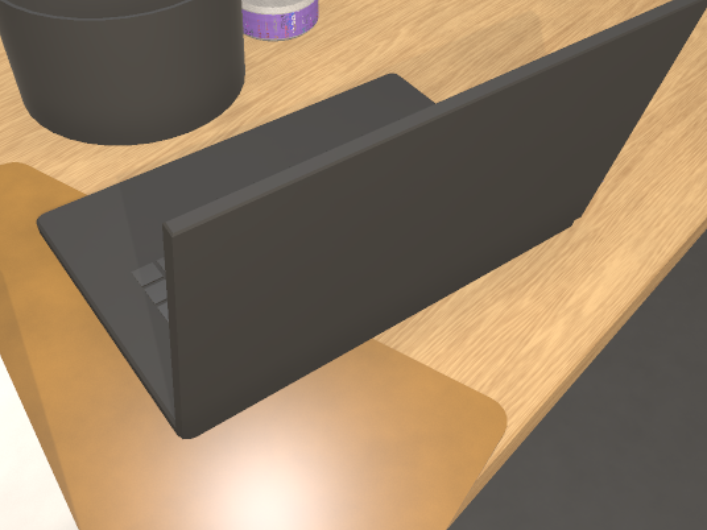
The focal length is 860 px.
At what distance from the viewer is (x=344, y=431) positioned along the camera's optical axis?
0.515 meters

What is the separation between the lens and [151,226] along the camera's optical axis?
61.6cm

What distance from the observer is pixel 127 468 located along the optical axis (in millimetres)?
495

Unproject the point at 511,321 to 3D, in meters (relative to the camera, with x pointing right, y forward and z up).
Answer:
(0.106, 0.580, -0.038)

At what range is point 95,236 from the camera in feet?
1.992

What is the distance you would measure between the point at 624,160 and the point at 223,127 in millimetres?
330

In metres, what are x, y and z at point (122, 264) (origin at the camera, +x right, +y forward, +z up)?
(-0.158, 0.589, 0.000)

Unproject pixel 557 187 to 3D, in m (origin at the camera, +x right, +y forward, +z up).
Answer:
(0.131, 0.556, 0.050)

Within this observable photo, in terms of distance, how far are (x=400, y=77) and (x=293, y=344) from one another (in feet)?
1.120

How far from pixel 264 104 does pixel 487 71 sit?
20.6 centimetres

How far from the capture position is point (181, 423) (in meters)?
0.482

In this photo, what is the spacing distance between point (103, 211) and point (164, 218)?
45mm

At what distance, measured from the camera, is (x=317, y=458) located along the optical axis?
50.2cm

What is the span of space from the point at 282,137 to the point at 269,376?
0.247 metres

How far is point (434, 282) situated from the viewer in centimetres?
55.4

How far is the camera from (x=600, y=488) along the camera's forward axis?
57.96 inches

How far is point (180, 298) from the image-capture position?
14.67 inches

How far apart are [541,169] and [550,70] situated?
103mm
